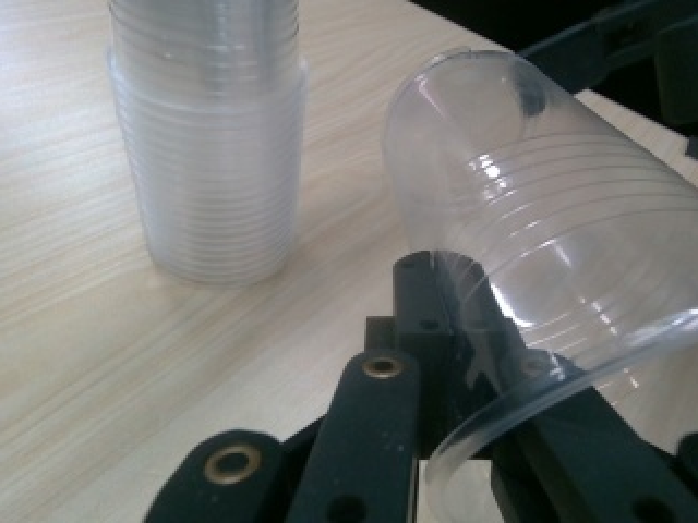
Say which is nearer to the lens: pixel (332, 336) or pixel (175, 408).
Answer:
Pixel (175, 408)
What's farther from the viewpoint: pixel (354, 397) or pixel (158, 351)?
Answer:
Pixel (158, 351)
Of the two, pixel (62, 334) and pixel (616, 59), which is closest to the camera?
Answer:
Pixel (616, 59)
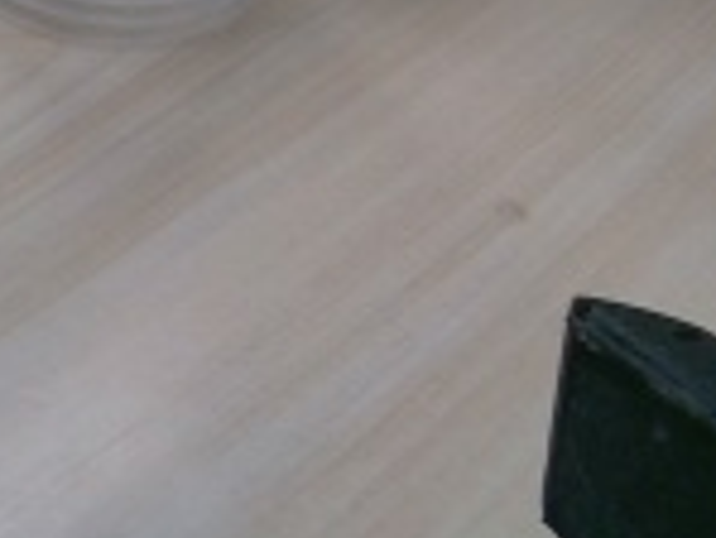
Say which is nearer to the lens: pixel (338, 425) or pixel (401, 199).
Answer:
Pixel (338, 425)
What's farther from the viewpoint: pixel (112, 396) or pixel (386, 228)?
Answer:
Pixel (386, 228)
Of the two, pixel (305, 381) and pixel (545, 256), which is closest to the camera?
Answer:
Pixel (305, 381)
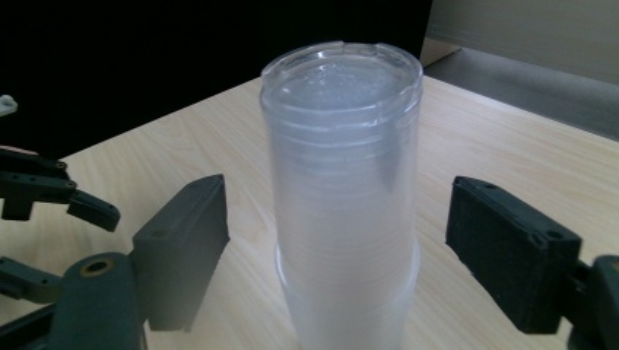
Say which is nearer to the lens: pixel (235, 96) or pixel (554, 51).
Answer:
Pixel (235, 96)
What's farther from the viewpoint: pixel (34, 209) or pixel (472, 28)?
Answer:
Pixel (472, 28)
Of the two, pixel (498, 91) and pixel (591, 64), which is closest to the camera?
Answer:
Pixel (591, 64)
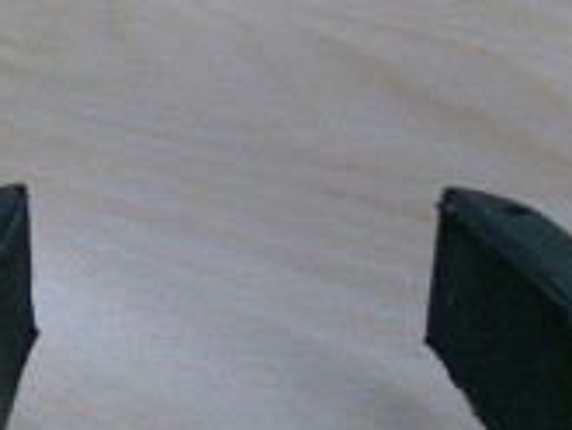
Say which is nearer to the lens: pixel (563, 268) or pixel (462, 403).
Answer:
Pixel (563, 268)
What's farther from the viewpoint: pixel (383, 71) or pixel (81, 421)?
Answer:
Pixel (383, 71)
